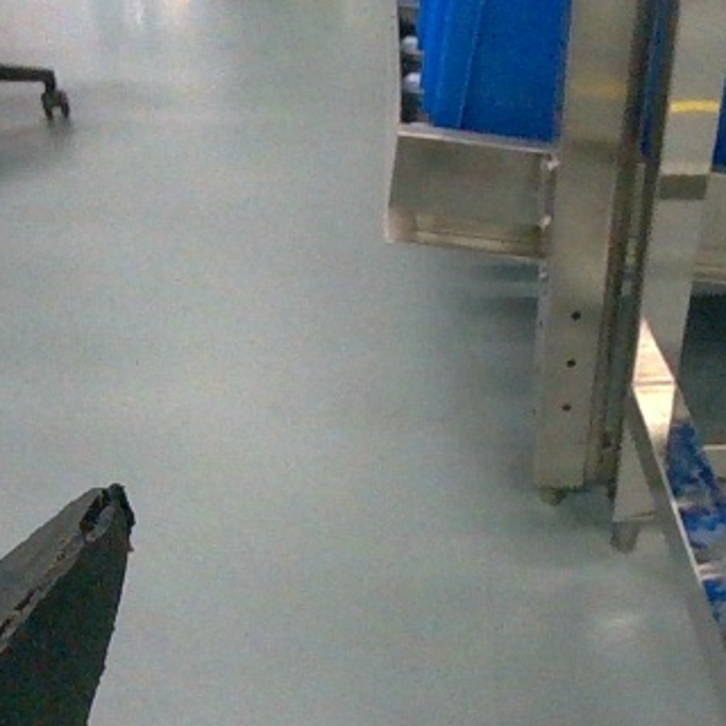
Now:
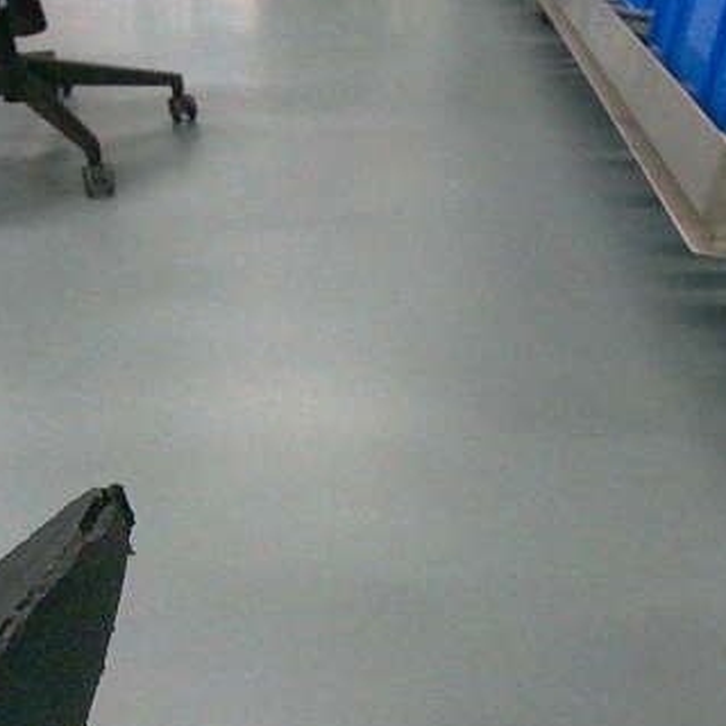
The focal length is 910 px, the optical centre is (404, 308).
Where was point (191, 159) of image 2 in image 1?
[58, 154]
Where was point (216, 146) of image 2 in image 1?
[86, 141]
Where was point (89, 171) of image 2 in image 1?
out of view
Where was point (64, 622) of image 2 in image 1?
on the gripper
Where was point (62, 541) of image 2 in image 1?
on the gripper
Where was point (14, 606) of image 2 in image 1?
on the gripper
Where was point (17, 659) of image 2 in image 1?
on the gripper
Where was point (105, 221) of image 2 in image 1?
out of view
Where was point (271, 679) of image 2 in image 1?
out of view
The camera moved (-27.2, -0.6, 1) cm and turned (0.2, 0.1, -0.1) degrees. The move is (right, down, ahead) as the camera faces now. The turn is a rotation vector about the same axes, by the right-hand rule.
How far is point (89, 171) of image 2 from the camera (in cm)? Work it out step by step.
In image 1: out of view, so can't triangulate
Depth by eye ≈ 155.6 cm
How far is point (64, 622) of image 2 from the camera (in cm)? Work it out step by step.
In image 1: it moves with the camera, so can't triangulate
Depth by eye ≈ 8.6 cm
